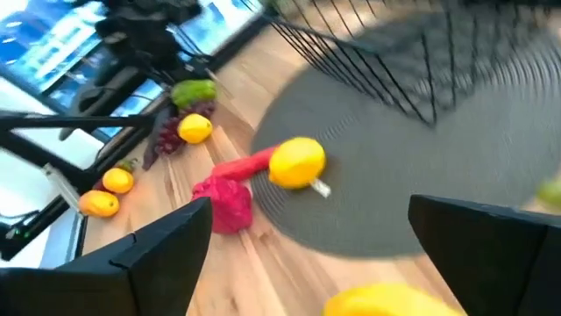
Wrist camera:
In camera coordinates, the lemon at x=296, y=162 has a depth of 31.5 cm.
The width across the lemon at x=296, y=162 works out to 6.4 cm.
